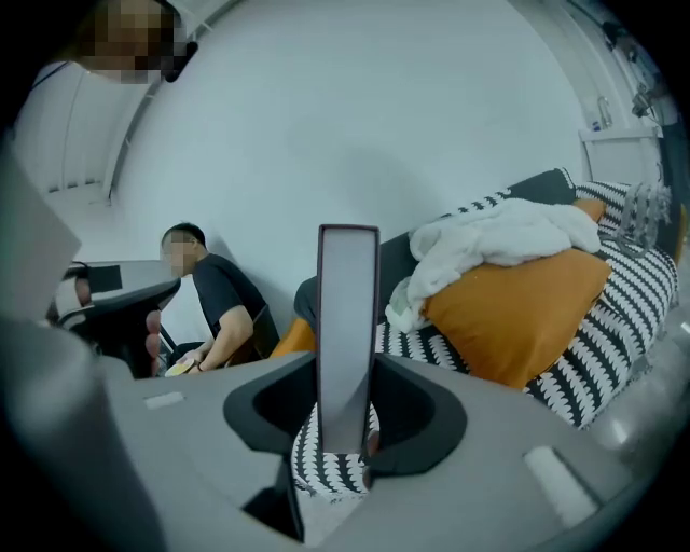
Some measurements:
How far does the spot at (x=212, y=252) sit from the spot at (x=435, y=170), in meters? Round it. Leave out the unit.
1.14
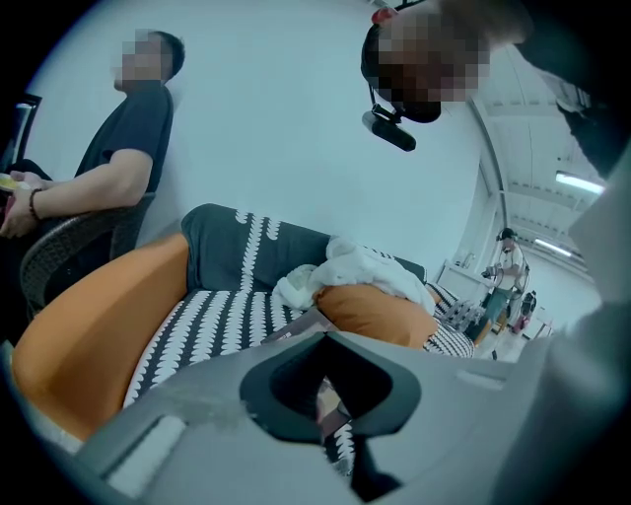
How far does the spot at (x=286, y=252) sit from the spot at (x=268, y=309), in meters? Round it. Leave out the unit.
0.21
